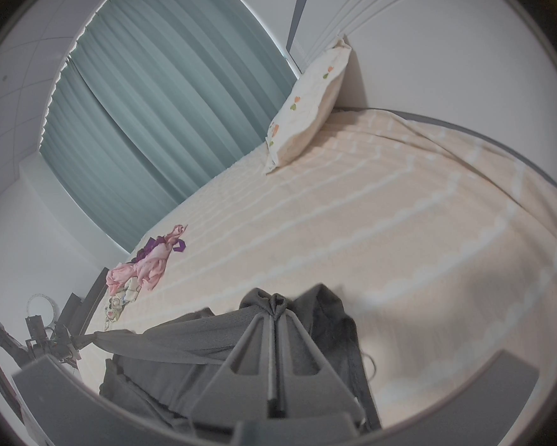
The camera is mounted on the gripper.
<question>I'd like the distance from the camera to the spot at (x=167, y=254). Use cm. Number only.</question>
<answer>49.8</answer>
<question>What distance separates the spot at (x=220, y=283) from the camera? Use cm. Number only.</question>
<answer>25.3</answer>
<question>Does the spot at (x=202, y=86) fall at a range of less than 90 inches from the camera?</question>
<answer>Yes.</answer>
